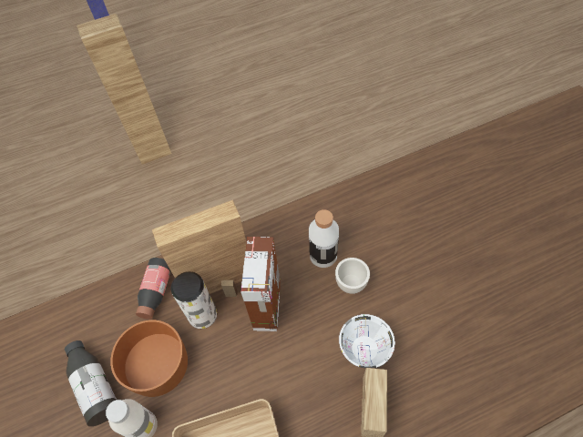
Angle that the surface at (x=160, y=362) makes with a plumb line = 90 degrees
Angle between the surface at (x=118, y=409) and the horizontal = 0 degrees
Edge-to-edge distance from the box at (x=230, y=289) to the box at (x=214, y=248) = 0.3 inches
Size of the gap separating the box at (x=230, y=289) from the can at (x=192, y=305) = 1.1 inches
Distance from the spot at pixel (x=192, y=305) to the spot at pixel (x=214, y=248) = 3.9 inches
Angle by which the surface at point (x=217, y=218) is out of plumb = 89 degrees
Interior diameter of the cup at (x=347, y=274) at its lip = 2.1 inches
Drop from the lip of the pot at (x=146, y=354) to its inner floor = 2.1 inches
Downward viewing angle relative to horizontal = 58 degrees
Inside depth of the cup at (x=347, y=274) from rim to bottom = 1.7 inches
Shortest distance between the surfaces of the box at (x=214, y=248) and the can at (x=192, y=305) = 0.4 inches
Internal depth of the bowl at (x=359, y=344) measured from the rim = 1.7 inches
